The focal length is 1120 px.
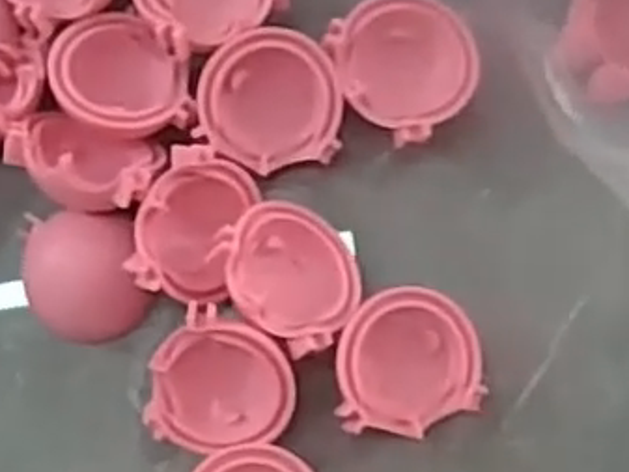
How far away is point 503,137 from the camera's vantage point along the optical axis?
24.6 cm

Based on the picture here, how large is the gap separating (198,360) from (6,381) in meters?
0.04

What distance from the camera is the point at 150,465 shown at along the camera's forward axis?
0.24 metres

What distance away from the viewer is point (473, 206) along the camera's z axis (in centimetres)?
24.5

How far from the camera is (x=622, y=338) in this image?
9.42 inches

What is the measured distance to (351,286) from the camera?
0.23 m

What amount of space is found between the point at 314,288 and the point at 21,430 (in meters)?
0.07

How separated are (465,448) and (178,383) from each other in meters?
0.06

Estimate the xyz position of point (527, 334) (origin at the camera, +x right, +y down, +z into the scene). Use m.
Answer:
(0.045, 0.021, 0.240)

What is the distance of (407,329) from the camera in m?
0.23

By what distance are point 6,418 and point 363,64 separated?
0.355 feet

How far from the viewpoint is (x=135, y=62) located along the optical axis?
0.24 metres

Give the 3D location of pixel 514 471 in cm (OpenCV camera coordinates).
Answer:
(4.1, 4.9, 23.4)

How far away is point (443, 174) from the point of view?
24.6cm

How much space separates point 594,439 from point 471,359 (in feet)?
0.11

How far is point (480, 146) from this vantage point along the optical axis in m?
0.25

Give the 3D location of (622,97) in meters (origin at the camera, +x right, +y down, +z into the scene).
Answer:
(0.064, -0.029, 0.236)
